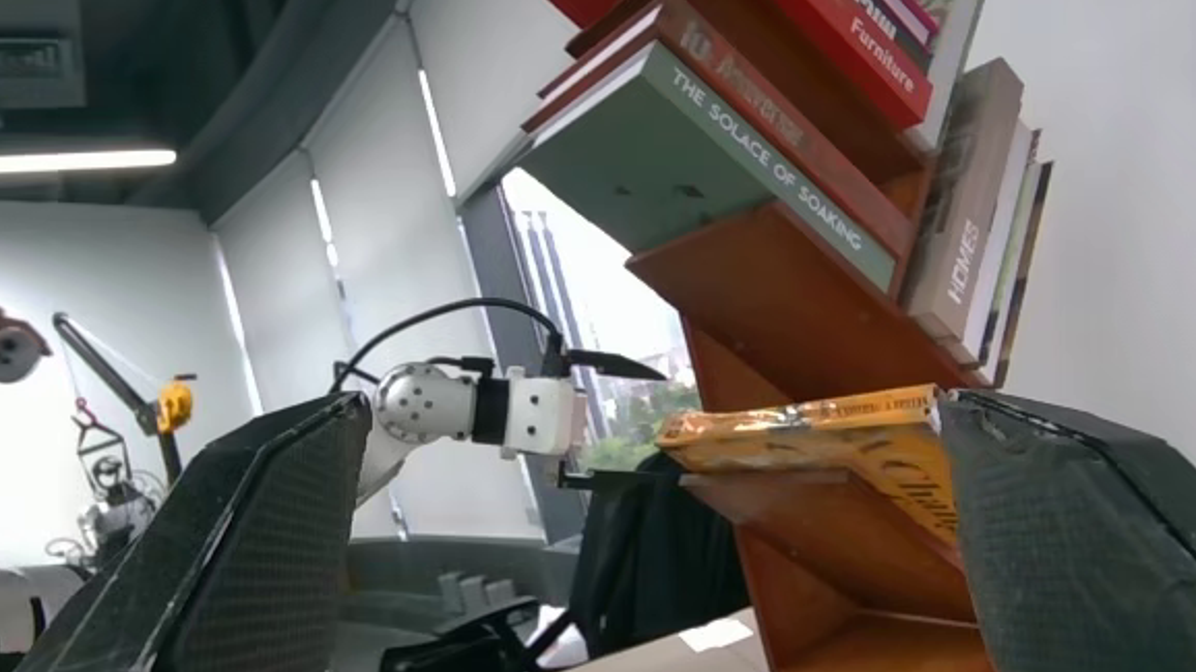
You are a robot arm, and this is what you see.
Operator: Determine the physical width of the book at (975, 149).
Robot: 4.3cm
